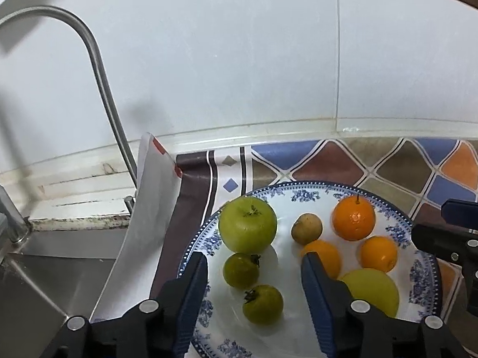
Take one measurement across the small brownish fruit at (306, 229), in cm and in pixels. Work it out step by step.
True span ≈ 2.9 cm
Opposite edges: (297, 242), (317, 216)
Span in the image = √((317 − 297)² + (242 − 216)²) = 33 px
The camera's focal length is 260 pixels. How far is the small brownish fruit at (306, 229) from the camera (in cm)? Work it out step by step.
Distance from the camera = focal length × true span / span in the image = 260 × 2.9 / 33 = 22.8 cm
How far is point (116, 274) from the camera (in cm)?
17.5
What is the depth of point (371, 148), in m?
0.289
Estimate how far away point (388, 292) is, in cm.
13.6
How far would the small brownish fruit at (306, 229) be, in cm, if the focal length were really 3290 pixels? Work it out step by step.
Distance from the camera = focal length × true span / span in the image = 3290 × 2.9 / 33 = 289.1 cm
